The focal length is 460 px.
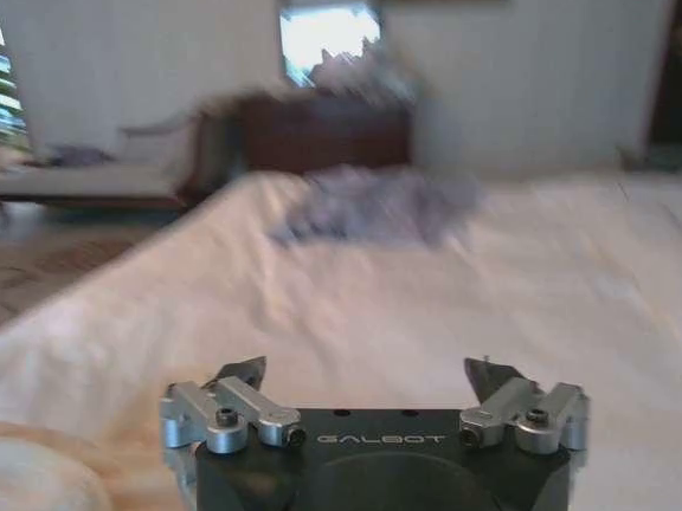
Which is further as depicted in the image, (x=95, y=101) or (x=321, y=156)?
(x=95, y=101)

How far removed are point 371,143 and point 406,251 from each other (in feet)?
6.900

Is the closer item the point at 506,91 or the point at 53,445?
the point at 53,445

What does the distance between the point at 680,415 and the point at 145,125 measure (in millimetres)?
3961

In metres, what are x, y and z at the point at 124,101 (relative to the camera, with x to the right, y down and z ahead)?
(-1.713, -1.226, 3.679)

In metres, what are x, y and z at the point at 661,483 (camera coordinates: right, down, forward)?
(0.296, 0.211, 0.420)

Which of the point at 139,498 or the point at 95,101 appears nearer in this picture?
the point at 139,498

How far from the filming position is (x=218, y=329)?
0.705m

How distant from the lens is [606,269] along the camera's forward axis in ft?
2.795

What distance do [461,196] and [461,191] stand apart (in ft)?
0.178

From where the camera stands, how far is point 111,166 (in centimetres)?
349.4

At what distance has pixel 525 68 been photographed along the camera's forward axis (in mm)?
3115

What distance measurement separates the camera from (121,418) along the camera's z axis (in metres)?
0.542

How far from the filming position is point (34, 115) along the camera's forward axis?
385.3 centimetres

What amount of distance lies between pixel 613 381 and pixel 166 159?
306.5 cm

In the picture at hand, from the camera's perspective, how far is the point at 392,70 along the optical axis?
2910 millimetres

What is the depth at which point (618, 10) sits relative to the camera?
2.903 metres
